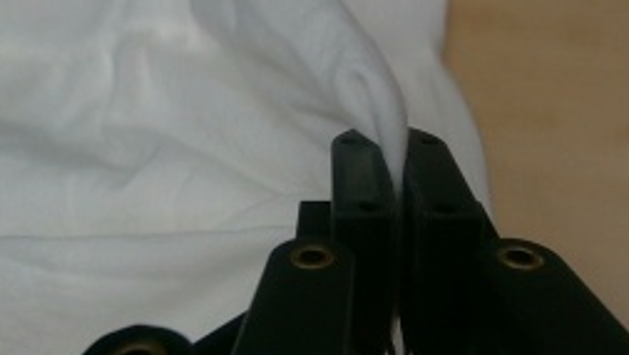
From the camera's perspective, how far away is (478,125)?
26.7 centimetres

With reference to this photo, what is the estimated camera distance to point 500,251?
75 millimetres

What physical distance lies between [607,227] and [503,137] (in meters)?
0.062

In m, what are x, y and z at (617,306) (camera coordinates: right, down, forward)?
(0.115, 0.049, 0.203)

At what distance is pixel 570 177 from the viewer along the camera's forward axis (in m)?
0.240

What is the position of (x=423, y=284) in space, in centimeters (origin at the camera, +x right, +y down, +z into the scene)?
(1.6, 1.6, 8.1)

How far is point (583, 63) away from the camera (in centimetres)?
27.8

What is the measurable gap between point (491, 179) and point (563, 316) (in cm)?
19.3

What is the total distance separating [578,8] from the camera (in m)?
0.303

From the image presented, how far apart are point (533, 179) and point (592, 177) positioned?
0.026 meters

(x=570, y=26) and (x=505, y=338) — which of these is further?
(x=570, y=26)

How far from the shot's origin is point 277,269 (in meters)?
0.072

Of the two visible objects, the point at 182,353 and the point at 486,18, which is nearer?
the point at 182,353

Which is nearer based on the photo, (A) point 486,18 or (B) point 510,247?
(B) point 510,247

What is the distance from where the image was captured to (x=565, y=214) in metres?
0.230

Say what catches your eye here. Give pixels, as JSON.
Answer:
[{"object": "white fabric", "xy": [351, 85]}]

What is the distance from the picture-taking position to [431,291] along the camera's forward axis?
0.082 m

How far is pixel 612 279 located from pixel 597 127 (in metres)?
0.079
